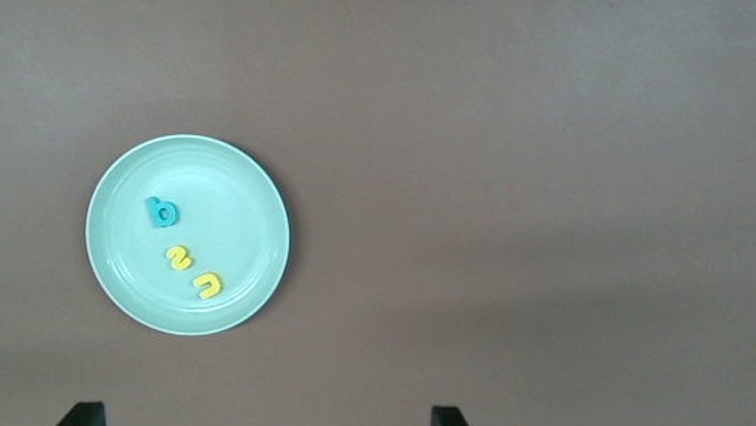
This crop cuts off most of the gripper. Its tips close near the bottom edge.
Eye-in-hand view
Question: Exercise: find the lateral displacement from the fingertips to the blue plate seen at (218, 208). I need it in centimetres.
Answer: 8 cm left

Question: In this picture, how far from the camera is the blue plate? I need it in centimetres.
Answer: roughly 55 cm

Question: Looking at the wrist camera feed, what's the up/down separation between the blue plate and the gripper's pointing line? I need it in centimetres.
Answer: 2 cm up

